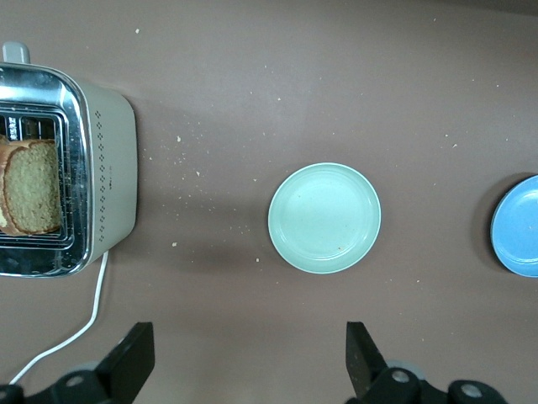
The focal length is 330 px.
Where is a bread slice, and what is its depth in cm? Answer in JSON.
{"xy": [30, 210], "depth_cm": 35.7}
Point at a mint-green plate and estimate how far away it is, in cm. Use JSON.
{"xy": [325, 208], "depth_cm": 57.8}
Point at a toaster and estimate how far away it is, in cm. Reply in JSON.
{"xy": [88, 119], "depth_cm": 37.5}
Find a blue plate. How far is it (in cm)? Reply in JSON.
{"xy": [514, 225], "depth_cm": 60.4}
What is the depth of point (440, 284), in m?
0.628
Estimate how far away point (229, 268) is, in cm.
59.5
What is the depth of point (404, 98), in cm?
55.5
